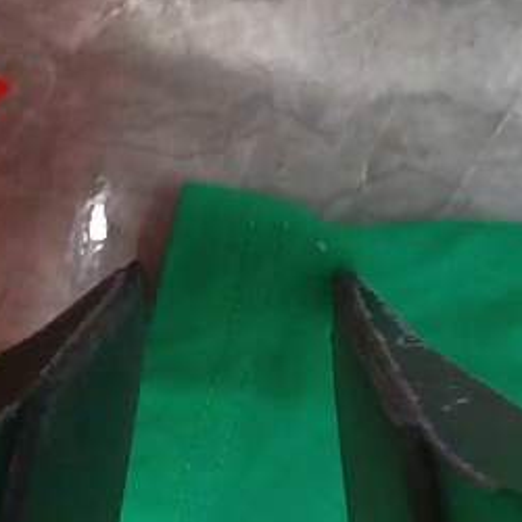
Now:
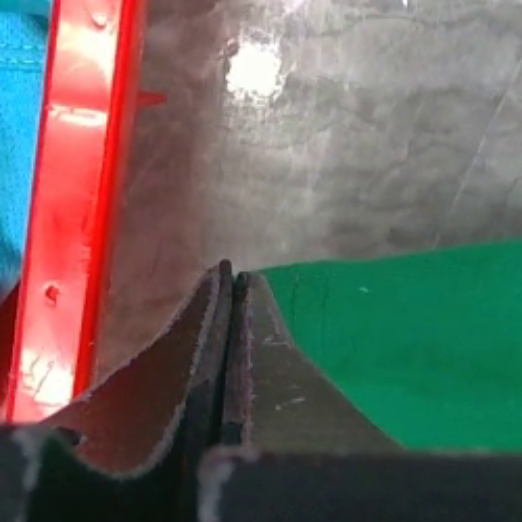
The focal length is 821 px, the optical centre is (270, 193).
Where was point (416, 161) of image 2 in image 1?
[375, 191]
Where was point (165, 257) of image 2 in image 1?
[15, 292]
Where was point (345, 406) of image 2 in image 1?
on the gripper
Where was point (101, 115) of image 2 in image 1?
out of view
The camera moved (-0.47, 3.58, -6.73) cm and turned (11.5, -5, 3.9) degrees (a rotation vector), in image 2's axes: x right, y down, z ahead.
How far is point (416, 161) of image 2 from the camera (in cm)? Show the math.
Match in image 1: (375, 191)
Lens distortion: small
Without the rotation = (375, 191) rotated by (-11.5, 5, -3.9) degrees = (457, 349)
Disparity in y = 349 - 161 = 188 px
Pixels from centre = 349 - 193 = 156 px
Depth = (focal length * move down - pixels from centre * move ahead) / disparity = (821 * 3.58 - 156 * (-6.73)) / 188 = (2939.18 - (-1049.88)) / 188 = 3989.06 / 188 = 21.2 cm
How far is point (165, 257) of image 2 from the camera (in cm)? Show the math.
Match in image 1: (15, 292)
Lens distortion: small
Without the rotation = (15, 292) rotated by (-11.5, 5, -3.9) degrees = (95, 477)
Disparity in y = 477 - 257 = 220 px
Pixels from centre = 477 - 193 = 284 px
Depth = (focal length * move down - pixels from centre * move ahead) / disparity = (821 * 3.58 - 284 * (-6.73)) / 220 = (2939.18 - (-1911.32)) / 220 = 4850.5 / 220 = 22.0 cm
